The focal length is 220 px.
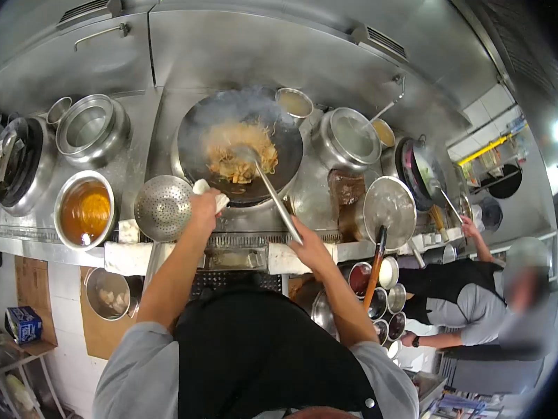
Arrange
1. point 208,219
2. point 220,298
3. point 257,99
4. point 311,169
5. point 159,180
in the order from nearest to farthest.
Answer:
point 220,298 < point 208,219 < point 159,180 < point 257,99 < point 311,169

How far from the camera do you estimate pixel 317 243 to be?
1.768 feet

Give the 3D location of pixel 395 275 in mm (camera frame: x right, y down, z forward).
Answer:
(608, 336, 960)

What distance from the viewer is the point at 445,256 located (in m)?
1.558

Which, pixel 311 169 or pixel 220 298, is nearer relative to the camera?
pixel 220 298

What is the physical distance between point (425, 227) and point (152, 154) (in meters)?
1.845

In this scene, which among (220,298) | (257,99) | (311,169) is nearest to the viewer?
(220,298)

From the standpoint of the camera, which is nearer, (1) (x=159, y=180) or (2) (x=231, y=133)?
(1) (x=159, y=180)

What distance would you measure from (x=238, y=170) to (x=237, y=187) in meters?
0.075

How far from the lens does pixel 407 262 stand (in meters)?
1.966

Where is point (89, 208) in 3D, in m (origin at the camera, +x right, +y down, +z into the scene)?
(-0.749, -0.007, 0.606)

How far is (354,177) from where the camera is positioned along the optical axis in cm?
109.1

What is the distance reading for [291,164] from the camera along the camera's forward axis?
31.54 inches

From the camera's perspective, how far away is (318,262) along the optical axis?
520 millimetres

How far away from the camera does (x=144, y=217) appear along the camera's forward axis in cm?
69.2

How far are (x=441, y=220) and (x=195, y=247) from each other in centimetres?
171.1

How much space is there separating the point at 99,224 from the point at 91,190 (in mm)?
211

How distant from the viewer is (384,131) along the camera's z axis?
46.22 inches

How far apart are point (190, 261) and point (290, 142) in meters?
0.581

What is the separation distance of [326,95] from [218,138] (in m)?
0.780

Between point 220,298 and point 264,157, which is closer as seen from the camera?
point 220,298

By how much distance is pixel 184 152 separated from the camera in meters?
0.673

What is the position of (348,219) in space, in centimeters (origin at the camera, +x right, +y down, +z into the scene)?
(34.7, 4.7, 102.8)
